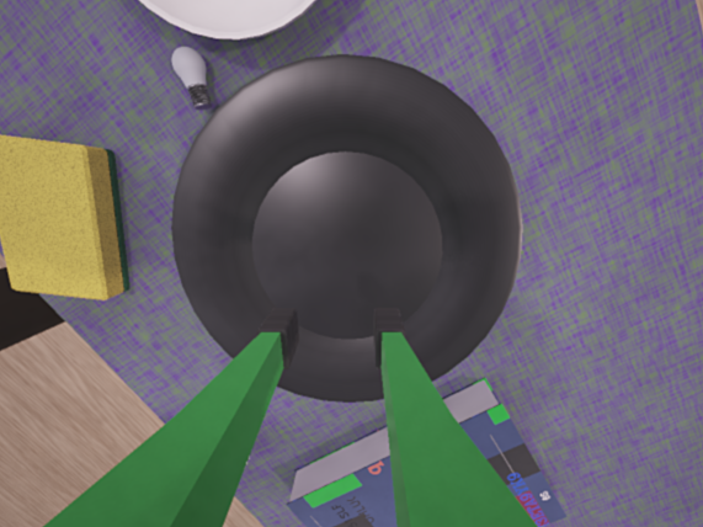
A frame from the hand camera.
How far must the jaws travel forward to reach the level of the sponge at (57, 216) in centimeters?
Close to 10.3 centimeters.
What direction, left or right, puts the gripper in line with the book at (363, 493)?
Looks like right.
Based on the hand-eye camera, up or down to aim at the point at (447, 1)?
It has to go up to point at the point at (447, 1).
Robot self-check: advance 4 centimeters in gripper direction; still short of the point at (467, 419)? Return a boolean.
True
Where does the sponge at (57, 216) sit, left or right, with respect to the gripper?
From what I can see, left.
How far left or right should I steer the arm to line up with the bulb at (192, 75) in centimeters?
Around 9.7 centimeters left.
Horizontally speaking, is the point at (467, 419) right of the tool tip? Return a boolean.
True
